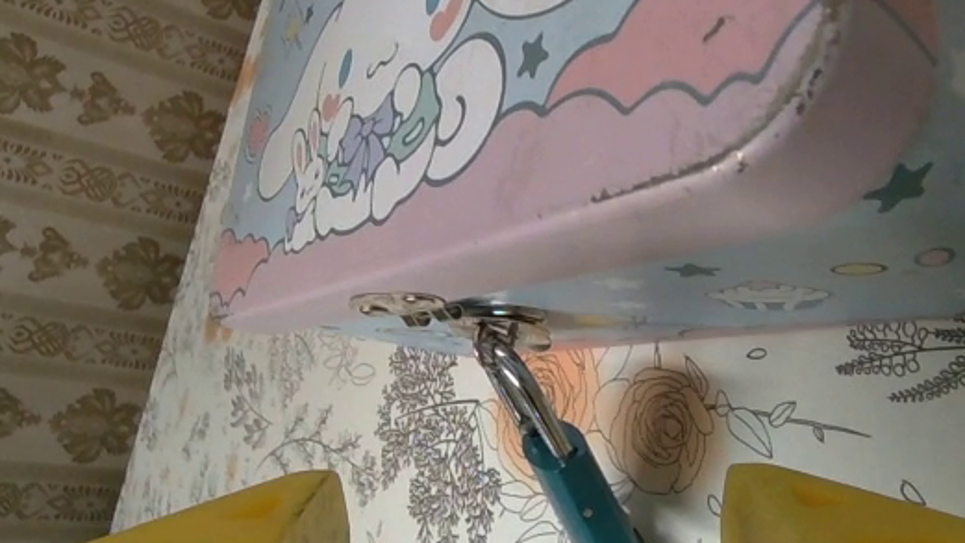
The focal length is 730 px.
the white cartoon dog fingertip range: 2.5 inches
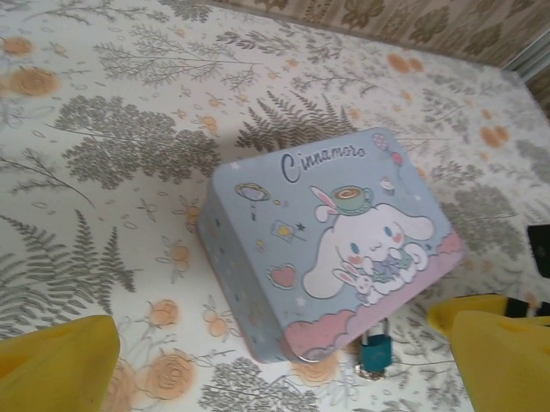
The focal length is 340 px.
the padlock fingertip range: 7.3 inches
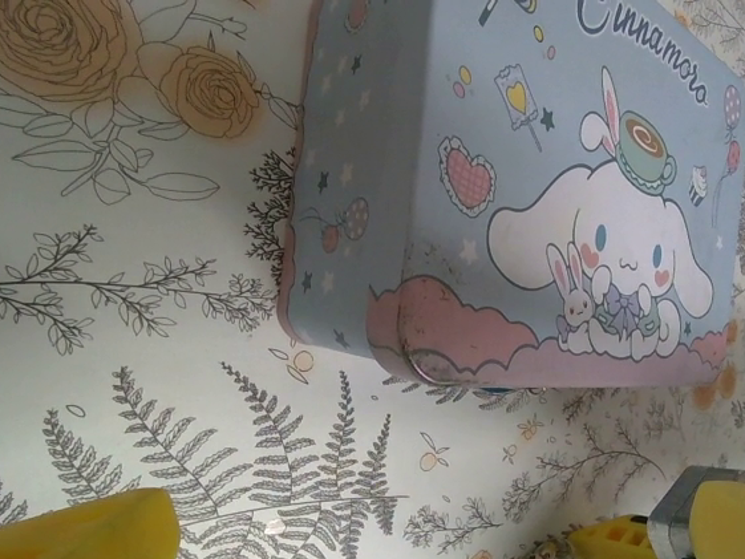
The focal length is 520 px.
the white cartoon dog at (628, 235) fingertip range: 4.6 inches
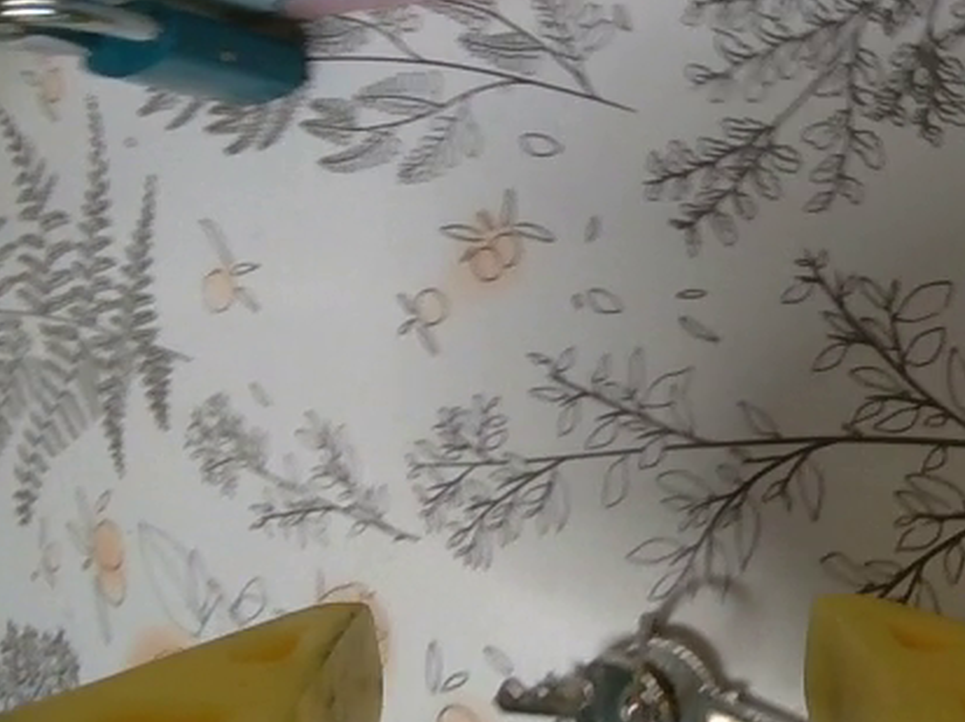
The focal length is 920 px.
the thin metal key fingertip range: 1.2 inches
